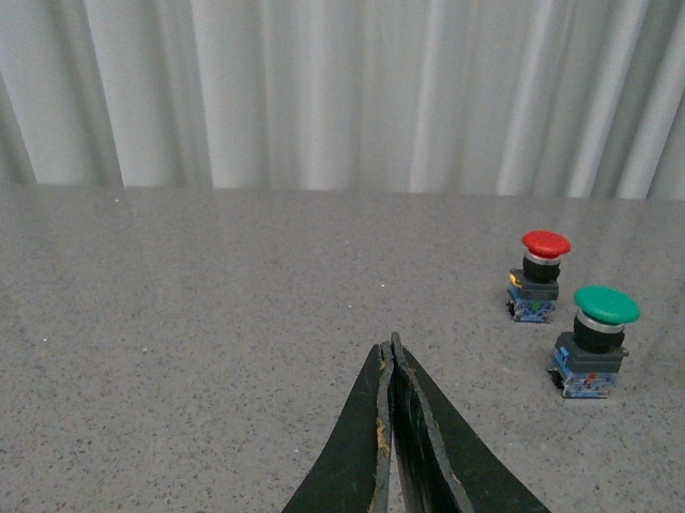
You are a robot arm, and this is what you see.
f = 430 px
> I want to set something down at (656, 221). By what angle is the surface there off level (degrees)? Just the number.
0
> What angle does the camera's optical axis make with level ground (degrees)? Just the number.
27
